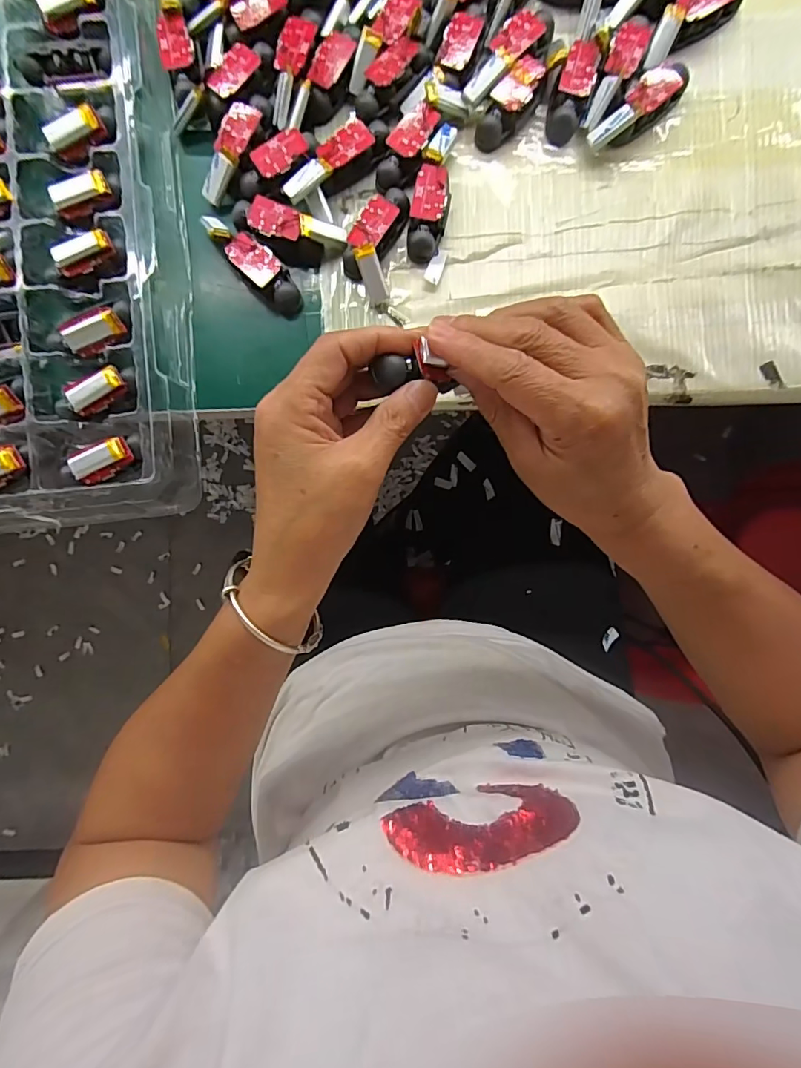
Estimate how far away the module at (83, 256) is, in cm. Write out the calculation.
Opposite edges: (54, 267), (112, 240)
Real size ≈ 4.0 cm
Size in pixels = √((112 - 54)² + (267 - 240)²) = 64 px
Focal length ≈ 490 px
Depth = focal length × real size / size in pixels = 490 × 4.0 / 64 = 30.6 cm
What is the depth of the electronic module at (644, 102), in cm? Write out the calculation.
Opposite edges: (594, 153), (683, 64)
Real size ≈ 8.3 cm
Size in pixels = √((683 - 594)² + (153 - 64)²) = 126 px
Depth = focal length × real size / size in pixels = 490 × 8.3 / 126 = 32.3 cm
